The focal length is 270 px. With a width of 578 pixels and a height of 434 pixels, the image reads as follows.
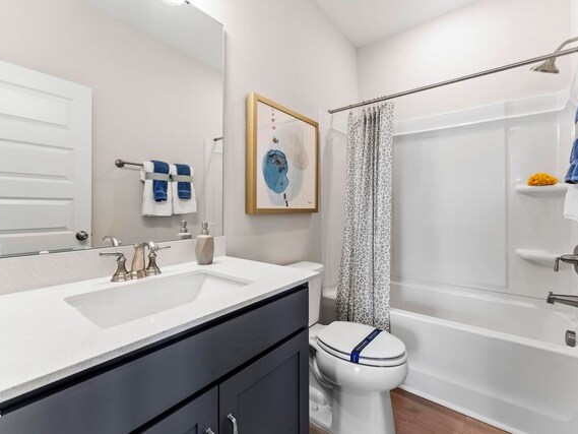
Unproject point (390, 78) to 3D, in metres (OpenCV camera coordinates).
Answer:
(0.89, -1.21, 2.38)

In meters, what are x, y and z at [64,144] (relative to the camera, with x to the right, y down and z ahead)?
(-0.71, -0.23, 0.88)

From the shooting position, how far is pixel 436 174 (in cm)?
217

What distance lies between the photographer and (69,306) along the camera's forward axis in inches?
26.9

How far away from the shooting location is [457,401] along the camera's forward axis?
58.6 inches

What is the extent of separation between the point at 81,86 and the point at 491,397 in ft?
7.37

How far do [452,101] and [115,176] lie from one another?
2.34 meters

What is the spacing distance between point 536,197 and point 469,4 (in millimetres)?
1493

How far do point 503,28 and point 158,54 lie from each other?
2.29 metres

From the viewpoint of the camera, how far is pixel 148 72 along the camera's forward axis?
43.1 inches

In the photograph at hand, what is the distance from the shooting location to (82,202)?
0.92 metres

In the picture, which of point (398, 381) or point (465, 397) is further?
point (465, 397)

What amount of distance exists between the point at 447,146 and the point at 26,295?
2.50m

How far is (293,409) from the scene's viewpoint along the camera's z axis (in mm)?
908

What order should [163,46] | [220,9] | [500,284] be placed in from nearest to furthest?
1. [163,46]
2. [220,9]
3. [500,284]

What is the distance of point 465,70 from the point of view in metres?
2.06

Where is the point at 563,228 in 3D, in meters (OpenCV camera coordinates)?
(1.76, 0.07, 1.73)

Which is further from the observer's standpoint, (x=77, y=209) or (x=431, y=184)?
(x=431, y=184)

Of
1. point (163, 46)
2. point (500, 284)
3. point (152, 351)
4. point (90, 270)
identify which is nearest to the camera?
point (152, 351)

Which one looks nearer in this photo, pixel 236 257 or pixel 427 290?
pixel 236 257

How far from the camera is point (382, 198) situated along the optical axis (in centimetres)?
169

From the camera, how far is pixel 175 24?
118cm

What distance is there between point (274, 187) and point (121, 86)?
34.1 inches
